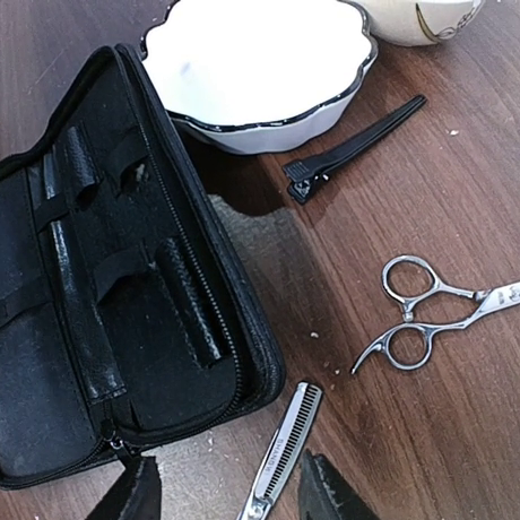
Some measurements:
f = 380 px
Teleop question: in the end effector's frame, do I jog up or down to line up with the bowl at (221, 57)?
up
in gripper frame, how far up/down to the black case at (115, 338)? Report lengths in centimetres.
down: 2.2 centimetres
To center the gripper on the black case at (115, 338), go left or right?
left
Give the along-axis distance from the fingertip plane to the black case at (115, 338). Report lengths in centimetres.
9.7 centimetres
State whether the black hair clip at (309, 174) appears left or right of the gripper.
right
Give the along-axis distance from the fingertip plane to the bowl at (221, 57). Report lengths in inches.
7.6 inches
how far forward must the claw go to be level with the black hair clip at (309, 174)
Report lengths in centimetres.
12.6 centimetres
